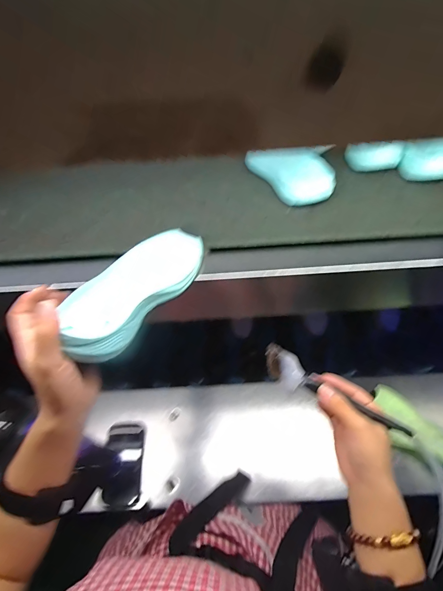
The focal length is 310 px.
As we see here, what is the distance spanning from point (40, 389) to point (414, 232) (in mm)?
488

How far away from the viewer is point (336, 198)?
1.595ft

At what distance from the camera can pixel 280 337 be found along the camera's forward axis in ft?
2.783

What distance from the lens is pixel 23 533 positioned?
0.308m

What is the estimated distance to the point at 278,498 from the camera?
614 millimetres

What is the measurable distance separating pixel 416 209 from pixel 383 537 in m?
0.417

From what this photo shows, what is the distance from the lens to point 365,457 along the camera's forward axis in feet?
1.029

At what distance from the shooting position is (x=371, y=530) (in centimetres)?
30.0

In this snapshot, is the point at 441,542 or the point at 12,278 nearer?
the point at 441,542

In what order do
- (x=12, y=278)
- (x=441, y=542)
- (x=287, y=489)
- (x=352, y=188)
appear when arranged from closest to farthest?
1. (x=441, y=542)
2. (x=12, y=278)
3. (x=352, y=188)
4. (x=287, y=489)

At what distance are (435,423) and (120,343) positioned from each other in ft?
2.236

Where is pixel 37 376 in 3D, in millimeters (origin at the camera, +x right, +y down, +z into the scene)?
(-157, 69, 263)

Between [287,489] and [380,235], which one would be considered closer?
[380,235]

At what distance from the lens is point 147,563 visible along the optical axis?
32.2 cm

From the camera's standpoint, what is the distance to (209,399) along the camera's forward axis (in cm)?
74.0

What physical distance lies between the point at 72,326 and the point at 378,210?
1.444 feet

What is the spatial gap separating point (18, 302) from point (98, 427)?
1.667 ft

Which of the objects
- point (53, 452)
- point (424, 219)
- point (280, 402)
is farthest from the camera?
point (280, 402)

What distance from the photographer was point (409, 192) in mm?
492

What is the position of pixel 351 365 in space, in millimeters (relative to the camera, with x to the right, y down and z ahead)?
(328, 177, 795)

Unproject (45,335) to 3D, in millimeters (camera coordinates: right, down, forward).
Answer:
(-147, 34, 258)

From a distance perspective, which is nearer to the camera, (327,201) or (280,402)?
(327,201)

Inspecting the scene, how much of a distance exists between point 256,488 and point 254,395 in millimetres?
189
